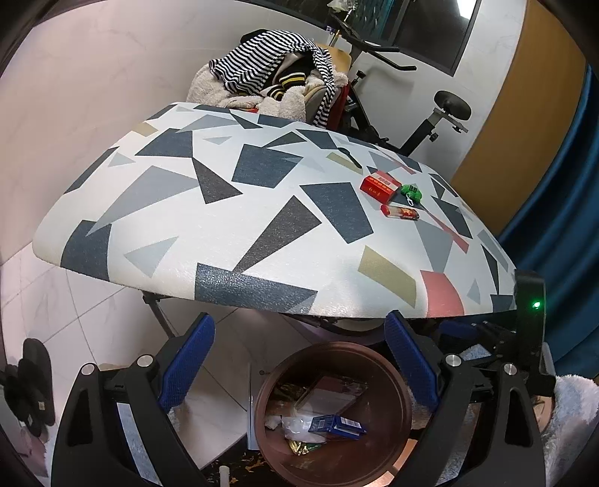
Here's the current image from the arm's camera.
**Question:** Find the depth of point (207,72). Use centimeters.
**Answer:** 72.3 centimeters

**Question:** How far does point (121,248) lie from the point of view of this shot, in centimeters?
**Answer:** 19.1 centimeters

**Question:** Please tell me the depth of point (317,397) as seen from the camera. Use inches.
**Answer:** 15.8 inches

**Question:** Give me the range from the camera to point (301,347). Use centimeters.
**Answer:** 68.3 centimeters

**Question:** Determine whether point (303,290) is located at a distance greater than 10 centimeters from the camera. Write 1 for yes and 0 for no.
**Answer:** 1

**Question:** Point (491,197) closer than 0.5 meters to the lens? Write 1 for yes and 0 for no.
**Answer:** 0

